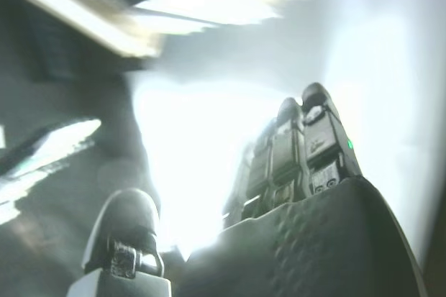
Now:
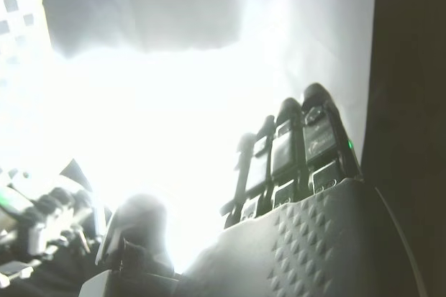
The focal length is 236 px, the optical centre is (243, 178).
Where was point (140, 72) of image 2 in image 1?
[238, 113]
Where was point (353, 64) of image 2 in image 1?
[436, 117]
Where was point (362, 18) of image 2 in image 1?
out of view
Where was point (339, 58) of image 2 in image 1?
[423, 111]
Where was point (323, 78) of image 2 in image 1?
[406, 126]
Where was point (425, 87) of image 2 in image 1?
out of view
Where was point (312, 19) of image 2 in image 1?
[400, 81]
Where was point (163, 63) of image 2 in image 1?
[259, 107]
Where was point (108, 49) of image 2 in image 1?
[217, 94]
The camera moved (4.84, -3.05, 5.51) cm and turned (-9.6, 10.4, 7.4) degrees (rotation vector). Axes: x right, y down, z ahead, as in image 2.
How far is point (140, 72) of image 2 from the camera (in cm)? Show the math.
In image 1: (238, 113)
Lens distortion: small
Without the rotation = (238, 113) rotated by (9.6, -10.4, -7.4) degrees = (181, 70)
Parallax in x = 181 − 140 = 41 px
Pixels from centre = 181 − 243 = -62 px
Depth = (focal length × move right − pixels from centre × move ahead) / parallax = (236 × 4.84 − (-62) × 5.51) / 41 = (1142.24 − (-341.62)) / 41 = 1483.86 / 41 = 36.2 cm
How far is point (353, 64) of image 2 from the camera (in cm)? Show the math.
In image 1: (436, 117)
Lens distortion: small
Without the rotation = (436, 117) rotated by (9.6, -10.4, -7.4) degrees = (372, 62)
Parallax in x = 372 − 353 = 19 px
Pixels from centre = 372 − 243 = 129 px
Depth = (focal length × move right − pixels from centre × move ahead) / parallax = (236 × 4.84 − 129 × 5.51) / 19 = (1142.24 − 710.79) / 19 = 431.45 / 19 = 22.7 cm
